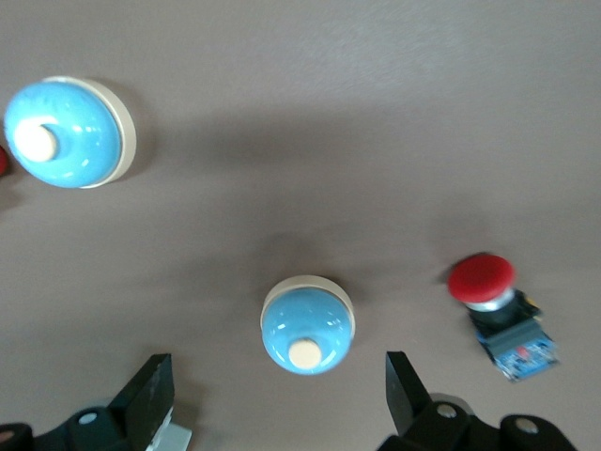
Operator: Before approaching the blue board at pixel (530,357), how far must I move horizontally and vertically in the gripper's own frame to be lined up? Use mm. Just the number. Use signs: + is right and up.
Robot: 154, -29
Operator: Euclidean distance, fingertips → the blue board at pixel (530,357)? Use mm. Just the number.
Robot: 167
